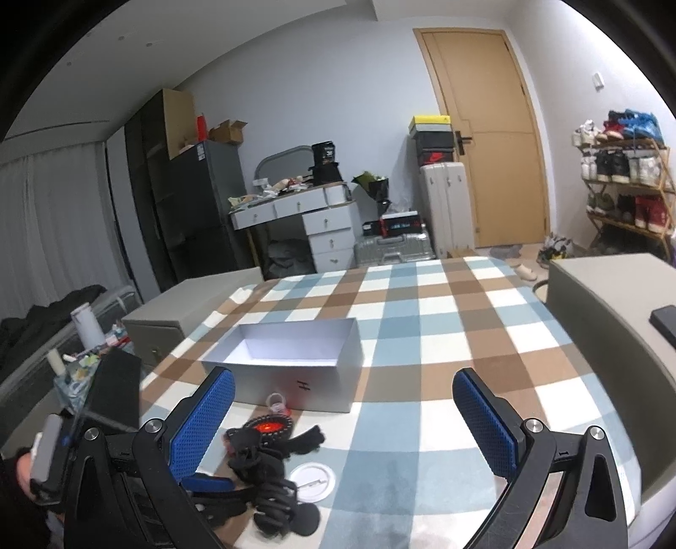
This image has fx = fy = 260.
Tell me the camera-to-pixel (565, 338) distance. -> 25 centimeters
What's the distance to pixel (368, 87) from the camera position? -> 167 centimeters
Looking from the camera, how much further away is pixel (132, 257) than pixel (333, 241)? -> 51 centimeters
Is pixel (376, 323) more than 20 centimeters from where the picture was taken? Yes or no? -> Yes
